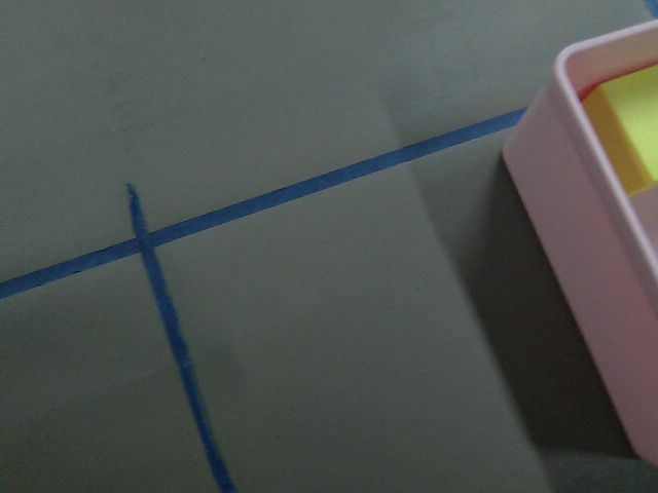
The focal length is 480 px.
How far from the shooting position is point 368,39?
0.34m

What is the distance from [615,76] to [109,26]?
0.33m

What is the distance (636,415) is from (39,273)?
37.7 cm

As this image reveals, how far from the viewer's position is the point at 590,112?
0.952 ft

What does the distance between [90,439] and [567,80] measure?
0.33m

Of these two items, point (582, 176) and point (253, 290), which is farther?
point (253, 290)

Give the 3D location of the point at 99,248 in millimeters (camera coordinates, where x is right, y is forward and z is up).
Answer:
(-150, 311, 1)

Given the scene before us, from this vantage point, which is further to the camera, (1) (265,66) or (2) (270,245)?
(1) (265,66)

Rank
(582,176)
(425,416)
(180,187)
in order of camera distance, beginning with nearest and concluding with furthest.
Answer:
1. (582,176)
2. (425,416)
3. (180,187)

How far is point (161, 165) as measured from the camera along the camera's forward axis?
0.32 meters

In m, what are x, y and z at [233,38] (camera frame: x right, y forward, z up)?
(-0.067, 0.338, 0.149)

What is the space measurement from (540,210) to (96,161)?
292mm

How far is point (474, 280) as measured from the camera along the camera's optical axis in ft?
1.03

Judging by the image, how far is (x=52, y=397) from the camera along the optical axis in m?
0.30

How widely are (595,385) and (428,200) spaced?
159 millimetres

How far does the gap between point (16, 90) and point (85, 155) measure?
7.0 cm

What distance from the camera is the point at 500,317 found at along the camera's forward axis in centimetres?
30.9

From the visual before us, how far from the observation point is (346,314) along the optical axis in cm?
30.8

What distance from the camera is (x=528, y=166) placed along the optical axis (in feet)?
0.97

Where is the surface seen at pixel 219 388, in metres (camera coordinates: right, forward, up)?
(-0.069, 0.299, -0.087)

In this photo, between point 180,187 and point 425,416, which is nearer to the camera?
point 425,416

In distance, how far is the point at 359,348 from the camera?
0.999ft

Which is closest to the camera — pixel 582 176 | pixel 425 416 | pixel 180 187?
pixel 582 176
